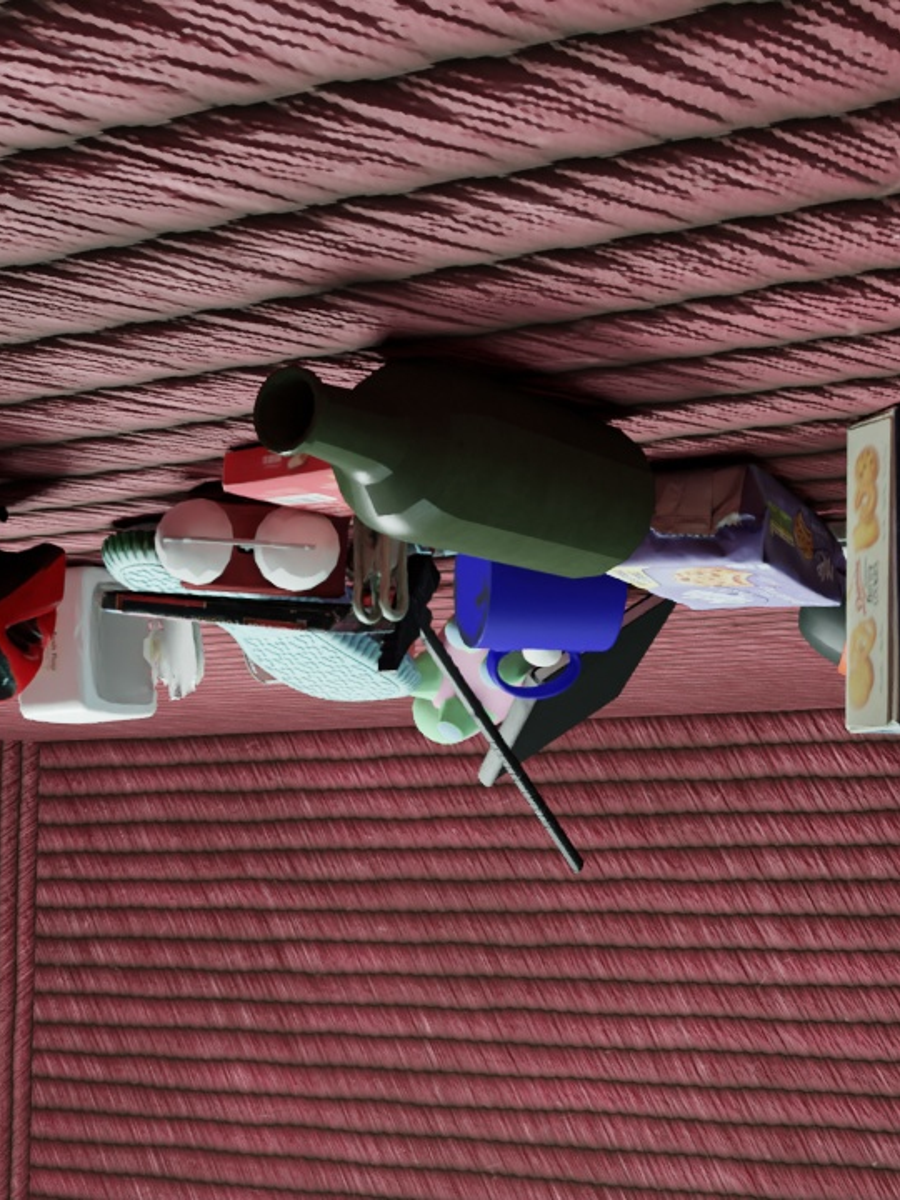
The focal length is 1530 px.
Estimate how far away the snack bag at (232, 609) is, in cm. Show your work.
Edges: (102, 605), (398, 620)
Physical size: about 16.7 cm
Apparent size = sqrt((398 - 102)^2 + (620 - 605)^2) = 296 px
Distance = focal length * physical size / apparent size = 1530 * 16.7 / 296 = 86.3 cm
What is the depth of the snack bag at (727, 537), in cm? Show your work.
Edges: (607, 573), (844, 565)
Physical size: about 13.1 cm
Apparent size = sqrt((844 - 607)^2 + (573 - 565)^2) = 237 px
Distance = focal length * physical size / apparent size = 1530 * 13.1 / 237 = 84.6 cm
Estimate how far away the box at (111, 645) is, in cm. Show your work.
Edges: (28, 684), (198, 684)
Physical size: about 11.9 cm
Apparent size = 198 - 28 = 170 px
Distance = focal length * physical size / apparent size = 1530 * 11.9 / 170 = 107.1 cm
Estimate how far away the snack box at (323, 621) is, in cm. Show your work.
Edges: (238, 601), (401, 656)
Physical size: about 13.7 cm
Apparent size = sqrt((401 - 238)^2 + (656 - 601)^2) = 172 px
Distance = focal length * physical size / apparent size = 1530 * 13.7 / 172 = 121.9 cm
